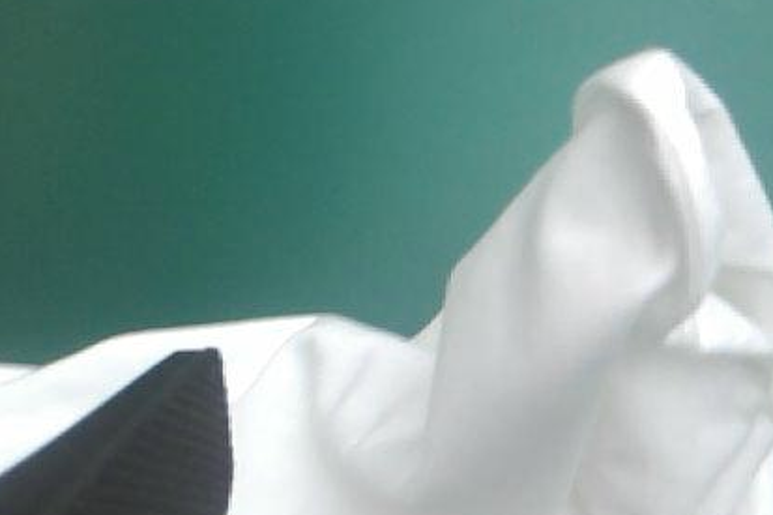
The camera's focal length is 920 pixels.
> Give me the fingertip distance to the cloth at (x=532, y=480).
13.2 cm.
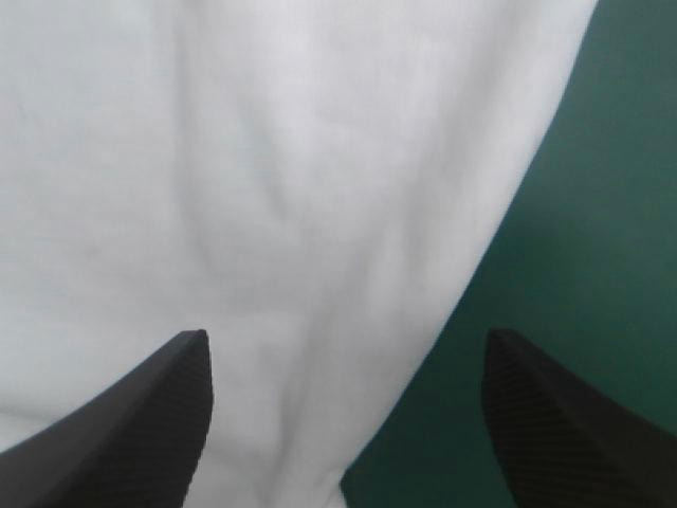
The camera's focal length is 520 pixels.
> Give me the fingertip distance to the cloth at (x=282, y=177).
6.3 cm.
